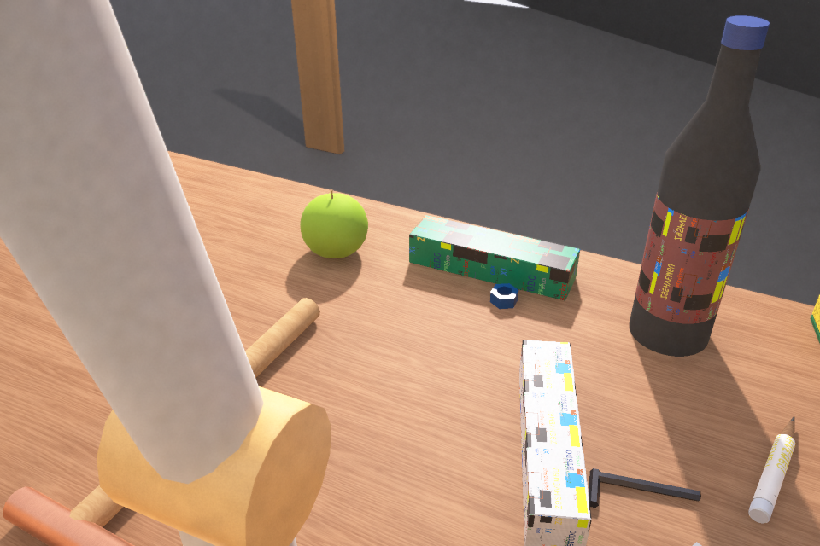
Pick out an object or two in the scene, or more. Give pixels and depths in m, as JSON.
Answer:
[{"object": "nut", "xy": [504, 296], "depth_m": 0.738}]

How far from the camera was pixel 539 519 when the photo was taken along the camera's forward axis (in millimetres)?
493

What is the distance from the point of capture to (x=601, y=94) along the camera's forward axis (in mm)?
3720

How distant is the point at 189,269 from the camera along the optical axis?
9.85 inches

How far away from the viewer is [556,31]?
4602 mm

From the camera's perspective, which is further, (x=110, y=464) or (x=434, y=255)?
(x=434, y=255)

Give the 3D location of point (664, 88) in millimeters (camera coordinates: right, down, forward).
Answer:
(1337, -973, 3781)

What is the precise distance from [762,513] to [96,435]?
529 millimetres

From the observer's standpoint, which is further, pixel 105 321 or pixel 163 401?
pixel 163 401

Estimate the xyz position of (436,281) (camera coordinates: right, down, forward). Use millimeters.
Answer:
(29, 9, 784)

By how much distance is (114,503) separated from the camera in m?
0.527

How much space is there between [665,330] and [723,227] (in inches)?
4.62

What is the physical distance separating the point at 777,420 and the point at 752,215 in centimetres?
233.4

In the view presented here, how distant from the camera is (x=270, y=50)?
14.255 feet

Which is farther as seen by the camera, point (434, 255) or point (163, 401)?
point (434, 255)

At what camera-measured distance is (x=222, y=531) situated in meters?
0.314

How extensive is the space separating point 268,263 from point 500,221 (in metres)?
1.944

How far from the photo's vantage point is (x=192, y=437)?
0.958ft
